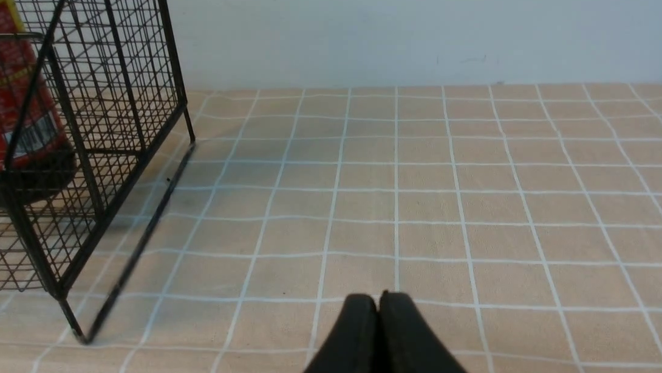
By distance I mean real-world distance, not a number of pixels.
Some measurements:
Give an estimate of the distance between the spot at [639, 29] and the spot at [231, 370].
Looks like 51.4 centimetres.

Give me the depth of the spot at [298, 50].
Approximately 59.1 centimetres.

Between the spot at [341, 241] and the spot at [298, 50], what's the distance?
About 26.8 centimetres apart.

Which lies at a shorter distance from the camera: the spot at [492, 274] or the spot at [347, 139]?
The spot at [492, 274] is closer.

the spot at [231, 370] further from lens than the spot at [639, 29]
no

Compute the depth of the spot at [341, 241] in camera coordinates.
I'd say 40.1 centimetres.

